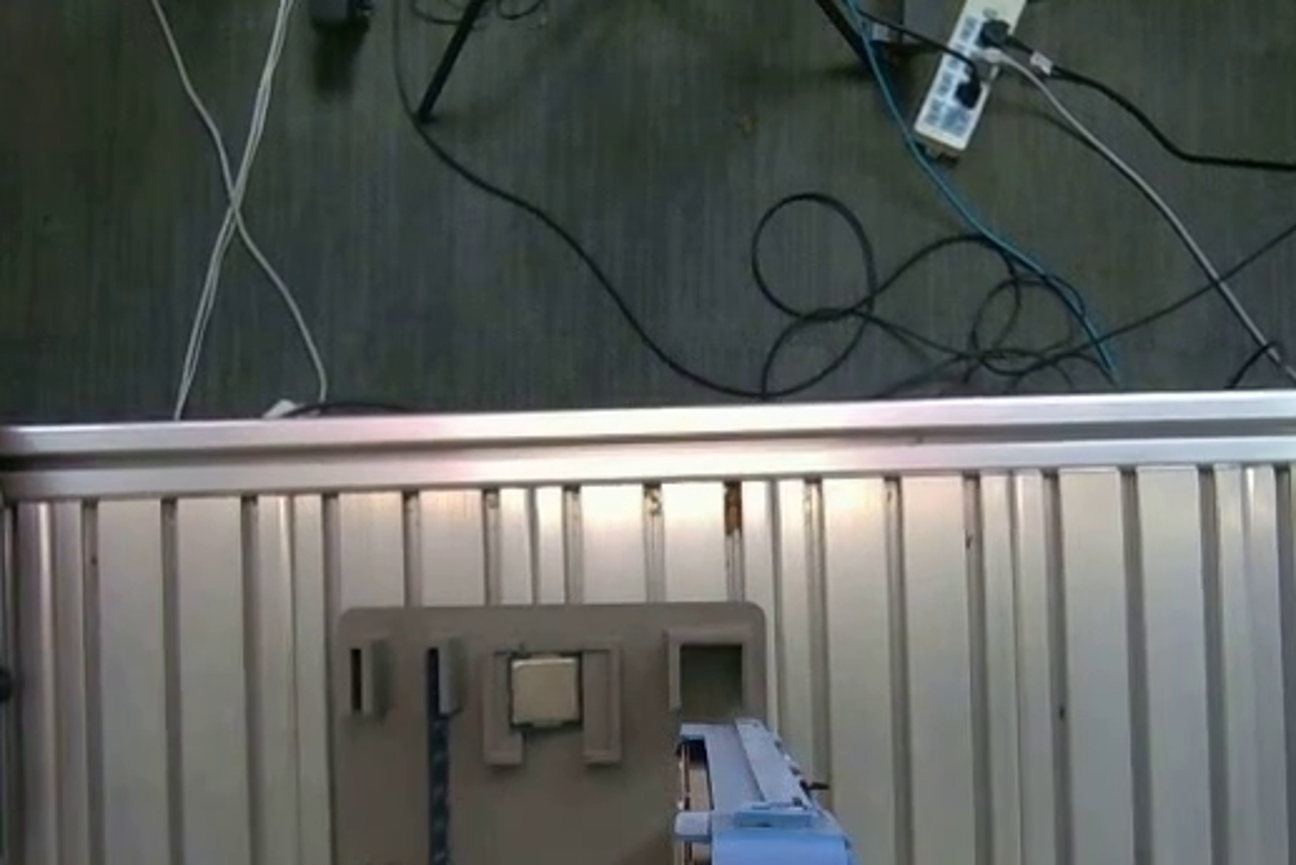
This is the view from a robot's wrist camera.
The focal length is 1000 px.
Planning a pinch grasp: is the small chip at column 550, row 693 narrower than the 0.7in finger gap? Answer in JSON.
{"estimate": false}
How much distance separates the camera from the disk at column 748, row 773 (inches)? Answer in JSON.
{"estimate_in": 7.2}
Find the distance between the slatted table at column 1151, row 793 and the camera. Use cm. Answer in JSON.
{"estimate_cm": 49.6}
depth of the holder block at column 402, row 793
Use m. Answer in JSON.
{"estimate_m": 0.481}
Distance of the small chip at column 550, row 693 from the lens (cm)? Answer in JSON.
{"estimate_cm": 47.5}
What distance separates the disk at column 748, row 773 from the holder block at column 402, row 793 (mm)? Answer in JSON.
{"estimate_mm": 342}
